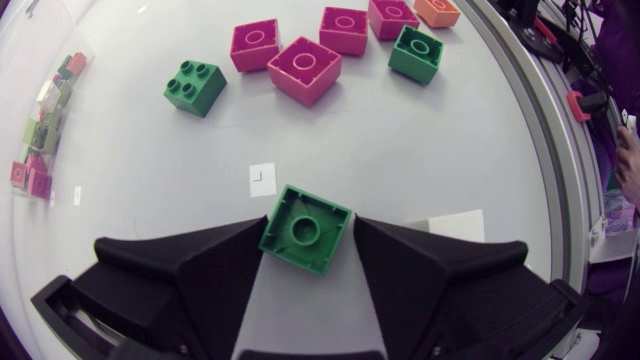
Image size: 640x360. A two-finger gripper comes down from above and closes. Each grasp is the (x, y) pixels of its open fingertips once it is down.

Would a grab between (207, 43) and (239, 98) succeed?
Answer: No

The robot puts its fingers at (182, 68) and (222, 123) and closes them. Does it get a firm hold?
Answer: Yes

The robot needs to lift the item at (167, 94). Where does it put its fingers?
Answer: [[174, 136], [219, 55]]

